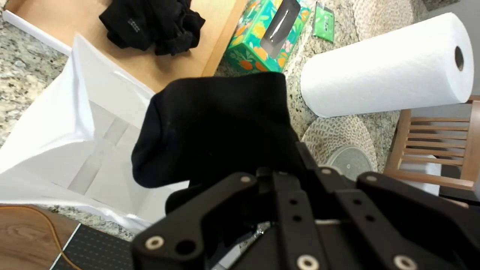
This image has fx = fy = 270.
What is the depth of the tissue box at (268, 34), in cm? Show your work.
True size ≈ 13.8 cm
Opposite edges: (239, 20), (293, 46)
Apparent size = √((293 − 239)² + (46 − 20)²) = 60 px
Depth = focal length × true size ÷ apparent size = 270 × 13.8 ÷ 60 = 62.1 cm
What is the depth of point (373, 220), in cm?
8.9
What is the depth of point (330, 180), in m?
0.124
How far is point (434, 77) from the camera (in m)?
0.430
